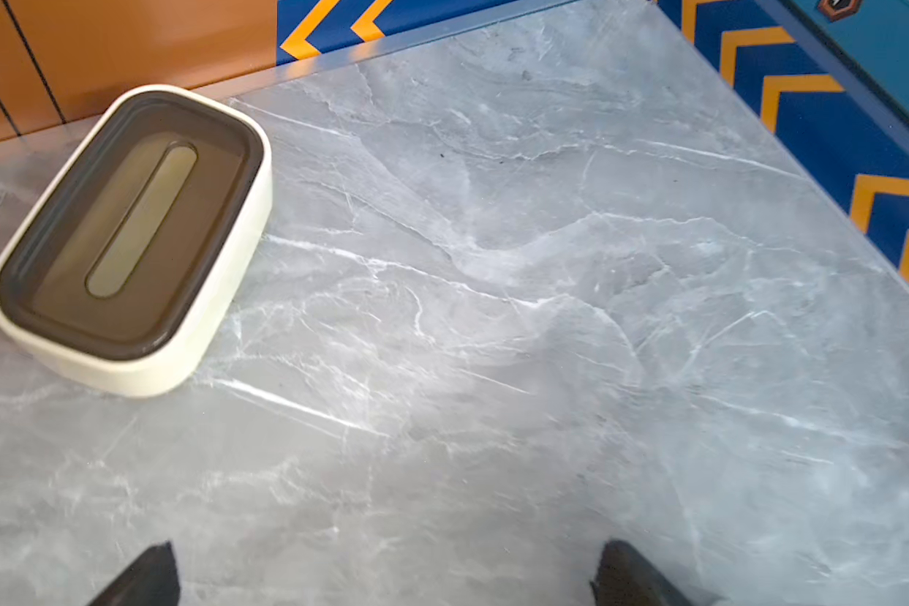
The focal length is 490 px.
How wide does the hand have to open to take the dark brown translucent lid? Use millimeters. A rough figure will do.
109
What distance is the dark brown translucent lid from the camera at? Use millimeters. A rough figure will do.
311
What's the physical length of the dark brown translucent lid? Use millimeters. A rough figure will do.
183
